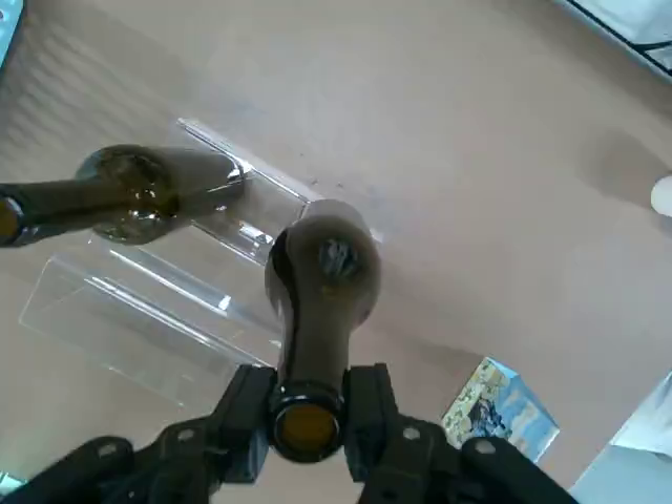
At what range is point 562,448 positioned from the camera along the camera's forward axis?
61.2 centimetres

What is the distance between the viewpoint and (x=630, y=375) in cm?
58.9

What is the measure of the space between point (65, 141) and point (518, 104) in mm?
566

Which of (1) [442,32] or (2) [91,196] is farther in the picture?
(1) [442,32]

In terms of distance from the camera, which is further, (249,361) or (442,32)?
(249,361)

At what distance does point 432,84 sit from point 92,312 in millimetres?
534

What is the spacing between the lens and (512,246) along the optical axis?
0.544 metres

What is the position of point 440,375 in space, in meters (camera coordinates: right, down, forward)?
(0.145, 0.170, 0.580)

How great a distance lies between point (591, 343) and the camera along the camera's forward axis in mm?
577

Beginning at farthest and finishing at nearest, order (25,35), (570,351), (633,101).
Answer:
(570,351), (633,101), (25,35)

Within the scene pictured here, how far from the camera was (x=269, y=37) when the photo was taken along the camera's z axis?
0.483 m

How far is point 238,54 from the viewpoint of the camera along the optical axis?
0.486 meters

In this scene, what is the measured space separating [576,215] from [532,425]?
10.94 inches

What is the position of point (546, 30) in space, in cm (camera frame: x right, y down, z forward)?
(25.3, -27.5, 49.1)

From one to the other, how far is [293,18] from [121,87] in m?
0.224

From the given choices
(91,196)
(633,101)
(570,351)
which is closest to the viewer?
(91,196)

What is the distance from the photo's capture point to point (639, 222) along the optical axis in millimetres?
542

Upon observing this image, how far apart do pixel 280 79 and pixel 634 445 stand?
1001 millimetres

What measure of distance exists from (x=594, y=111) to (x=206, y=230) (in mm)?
520

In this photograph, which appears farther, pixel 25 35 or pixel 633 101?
pixel 633 101

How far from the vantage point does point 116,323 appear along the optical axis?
1.802ft

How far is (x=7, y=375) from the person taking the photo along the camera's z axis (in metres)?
0.561

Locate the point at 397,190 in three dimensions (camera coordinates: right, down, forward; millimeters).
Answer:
(75, -85, 525)
